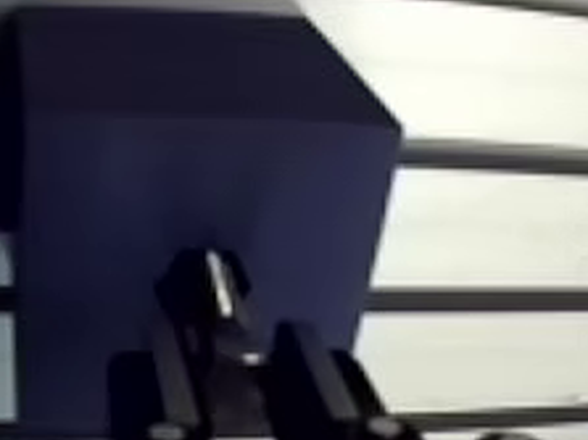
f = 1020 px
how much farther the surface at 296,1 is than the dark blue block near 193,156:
6 cm
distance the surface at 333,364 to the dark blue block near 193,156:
5 cm
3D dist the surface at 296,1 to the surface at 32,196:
10 cm
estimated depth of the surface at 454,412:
35 cm
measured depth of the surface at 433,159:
30 cm
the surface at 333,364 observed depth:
17 cm
